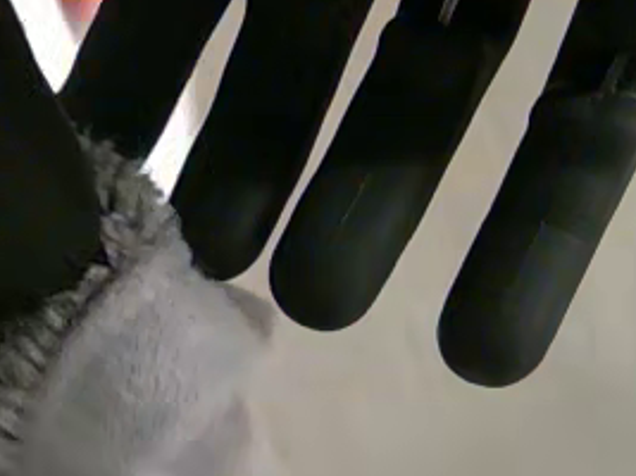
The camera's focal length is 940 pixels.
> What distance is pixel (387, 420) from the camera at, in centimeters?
68.5
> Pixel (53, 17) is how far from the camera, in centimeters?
54.6
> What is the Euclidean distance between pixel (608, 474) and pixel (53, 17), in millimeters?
453
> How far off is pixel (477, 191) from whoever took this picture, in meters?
0.755
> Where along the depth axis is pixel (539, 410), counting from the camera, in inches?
26.0
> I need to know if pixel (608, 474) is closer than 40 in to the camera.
yes
